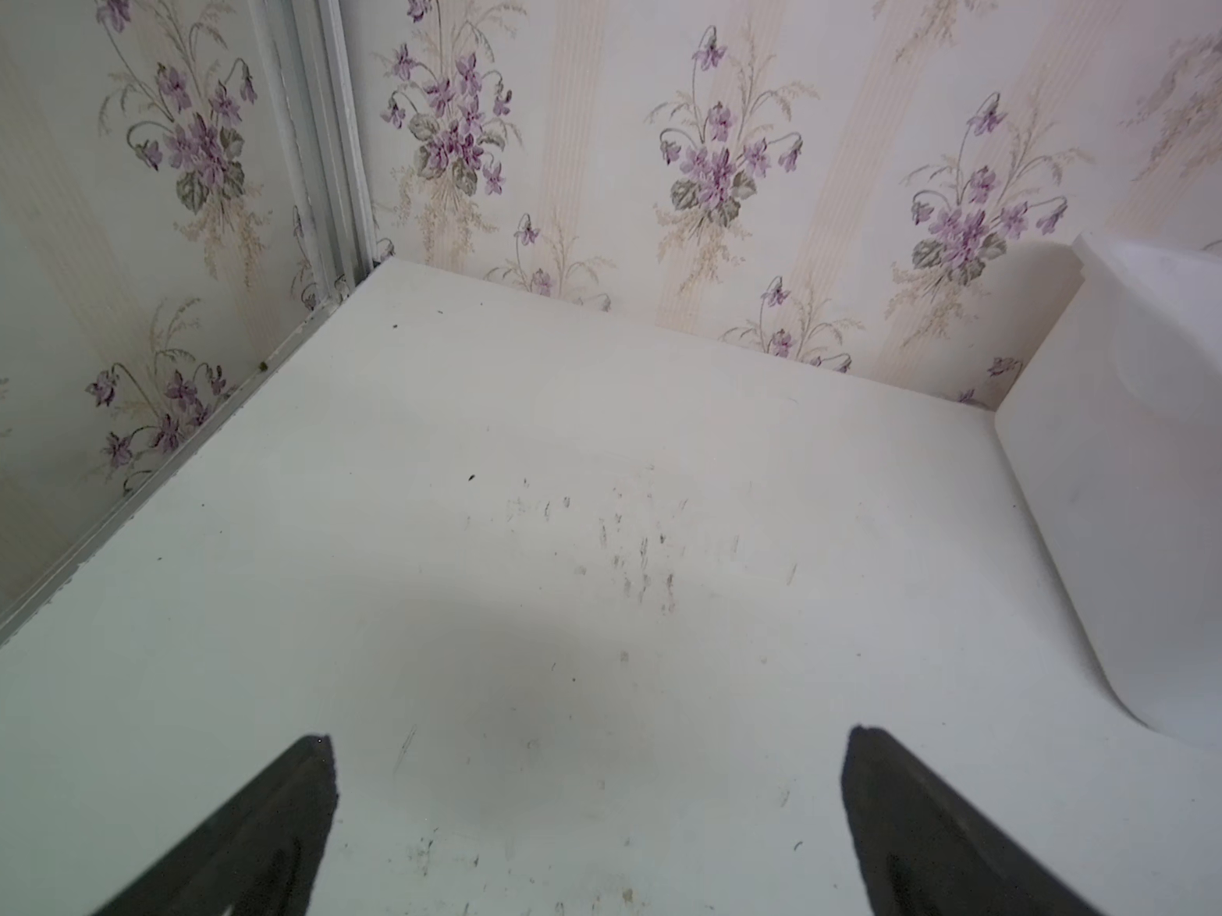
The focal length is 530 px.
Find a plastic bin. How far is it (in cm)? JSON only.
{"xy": [1190, 502], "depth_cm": 25.9}
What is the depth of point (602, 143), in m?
0.446
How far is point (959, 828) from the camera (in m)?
0.069
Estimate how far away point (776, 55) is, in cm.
39.5
